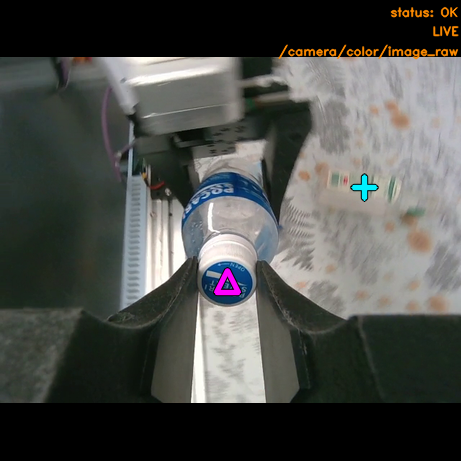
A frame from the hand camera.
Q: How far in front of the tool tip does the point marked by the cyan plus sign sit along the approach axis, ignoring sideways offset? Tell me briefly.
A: Around 26.7 cm forward.
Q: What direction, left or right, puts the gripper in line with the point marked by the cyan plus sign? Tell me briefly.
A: Should be right.
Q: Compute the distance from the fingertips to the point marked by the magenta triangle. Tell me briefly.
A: Estimated at 4.0 cm.
